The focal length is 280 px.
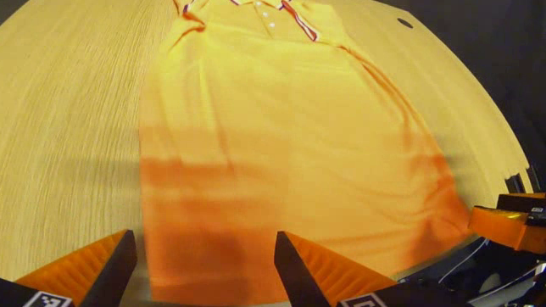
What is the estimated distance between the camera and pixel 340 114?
1.079 ft

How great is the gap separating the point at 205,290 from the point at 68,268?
4.70 inches

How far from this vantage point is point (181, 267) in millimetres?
185

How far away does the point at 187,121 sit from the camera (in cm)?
26.2

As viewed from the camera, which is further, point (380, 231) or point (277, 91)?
point (277, 91)

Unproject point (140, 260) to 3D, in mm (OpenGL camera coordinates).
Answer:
(-98, -100, -180)

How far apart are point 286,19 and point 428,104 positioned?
0.31 m

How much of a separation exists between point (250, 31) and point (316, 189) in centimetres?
30.0

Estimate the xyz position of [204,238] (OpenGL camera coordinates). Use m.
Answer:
(-0.051, -0.079, -0.204)

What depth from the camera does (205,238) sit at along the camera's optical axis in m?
0.20

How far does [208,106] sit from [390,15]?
721mm

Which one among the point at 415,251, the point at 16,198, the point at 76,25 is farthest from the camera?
the point at 76,25

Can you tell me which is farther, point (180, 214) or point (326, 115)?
point (326, 115)

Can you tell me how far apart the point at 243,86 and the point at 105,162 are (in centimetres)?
18.6

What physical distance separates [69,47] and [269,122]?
1.018 feet

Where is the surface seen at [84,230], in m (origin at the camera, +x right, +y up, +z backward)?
(-0.147, -0.077, -0.173)

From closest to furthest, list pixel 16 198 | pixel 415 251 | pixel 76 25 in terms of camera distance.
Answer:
pixel 16 198, pixel 415 251, pixel 76 25

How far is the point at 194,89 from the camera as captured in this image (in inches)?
11.34

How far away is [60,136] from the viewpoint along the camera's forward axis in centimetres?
20.8

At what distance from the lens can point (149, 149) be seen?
0.23 meters

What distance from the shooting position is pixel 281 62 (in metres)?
0.36

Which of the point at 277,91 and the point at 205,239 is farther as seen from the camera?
the point at 277,91

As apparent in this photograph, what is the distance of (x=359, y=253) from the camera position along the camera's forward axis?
23.4 cm
